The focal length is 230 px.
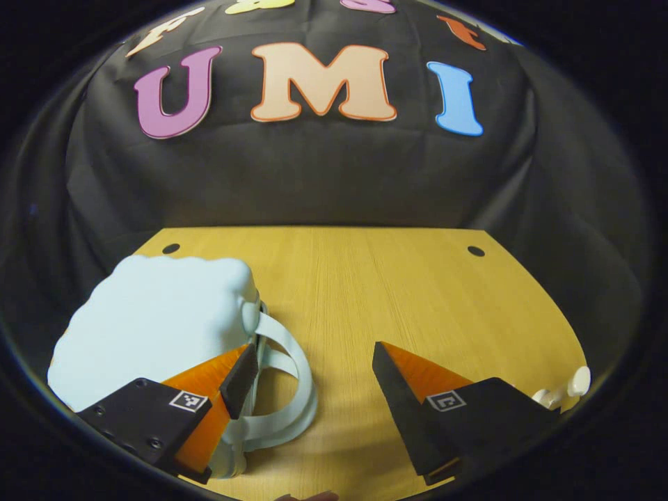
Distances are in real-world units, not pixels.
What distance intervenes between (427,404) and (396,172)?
0.580 m

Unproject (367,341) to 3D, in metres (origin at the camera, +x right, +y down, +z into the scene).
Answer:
(0.051, 0.148, 0.295)

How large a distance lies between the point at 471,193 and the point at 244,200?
2.222ft

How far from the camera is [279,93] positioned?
38.2cm

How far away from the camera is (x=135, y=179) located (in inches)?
17.61

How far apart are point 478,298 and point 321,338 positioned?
31.3 cm

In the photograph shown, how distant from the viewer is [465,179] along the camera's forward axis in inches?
22.05

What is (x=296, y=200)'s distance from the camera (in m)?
0.572

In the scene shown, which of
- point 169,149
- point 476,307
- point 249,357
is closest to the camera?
point 249,357

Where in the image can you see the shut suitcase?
(150,327)

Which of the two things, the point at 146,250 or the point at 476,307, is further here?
the point at 146,250

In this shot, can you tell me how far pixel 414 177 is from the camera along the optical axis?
0.552m

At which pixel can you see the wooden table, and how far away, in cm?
(387, 291), 39.1 cm

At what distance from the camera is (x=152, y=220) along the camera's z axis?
1.821 feet

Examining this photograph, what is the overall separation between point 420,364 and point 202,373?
124 millimetres

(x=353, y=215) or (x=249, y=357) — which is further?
(x=353, y=215)

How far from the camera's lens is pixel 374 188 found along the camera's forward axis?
22.32 inches

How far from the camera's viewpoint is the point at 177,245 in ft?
1.690

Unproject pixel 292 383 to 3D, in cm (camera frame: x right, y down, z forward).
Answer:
(-4.8, 18.6, 22.7)
